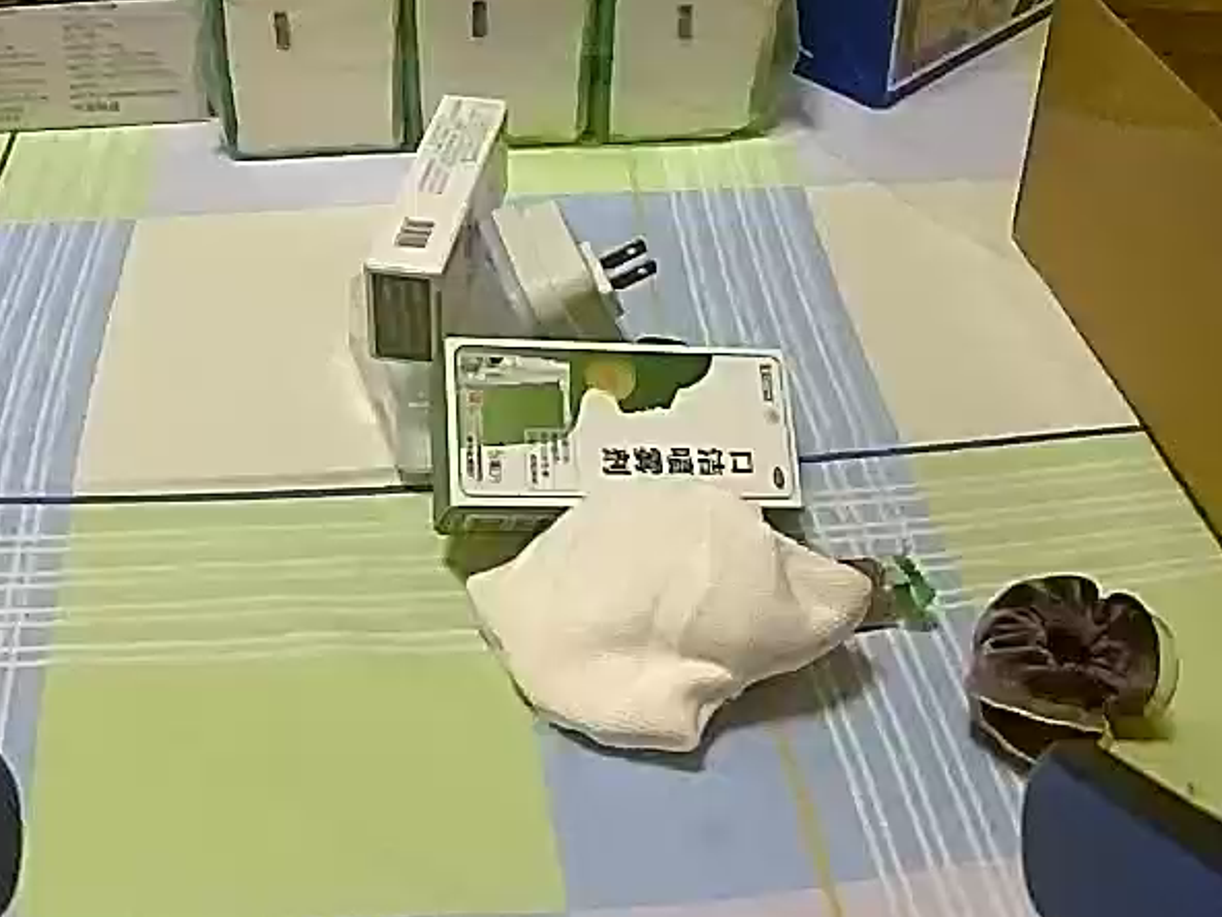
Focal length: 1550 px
Query: Is the white cloth located at (663, 593) more than 0.053 m in width? True or false?
Result: True.
Query: What distance separates the white cloth located at (663, 593) from the camera? A rough figure will do.
Result: Roughly 0.43 m.
